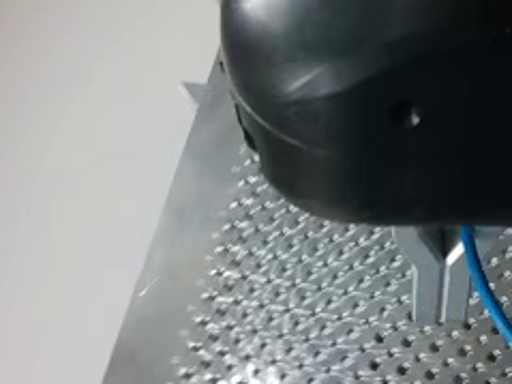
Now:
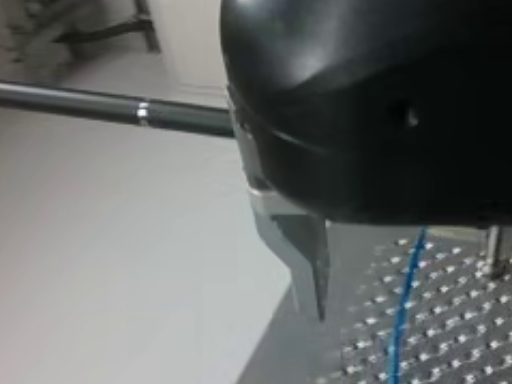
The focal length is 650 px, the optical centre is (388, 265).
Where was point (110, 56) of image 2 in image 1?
out of view
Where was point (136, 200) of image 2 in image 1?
out of view
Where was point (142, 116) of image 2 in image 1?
out of view
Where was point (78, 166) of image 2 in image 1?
out of view
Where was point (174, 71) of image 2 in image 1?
out of view
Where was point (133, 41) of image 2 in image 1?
out of view
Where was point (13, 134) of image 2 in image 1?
out of view
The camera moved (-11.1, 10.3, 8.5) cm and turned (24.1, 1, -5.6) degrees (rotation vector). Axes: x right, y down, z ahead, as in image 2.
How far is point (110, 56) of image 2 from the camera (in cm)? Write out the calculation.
In image 1: out of view, so can't triangulate
Estimated depth ≈ 227.5 cm
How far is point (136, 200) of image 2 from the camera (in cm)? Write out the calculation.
In image 1: out of view, so can't triangulate
Estimated depth ≈ 171.6 cm
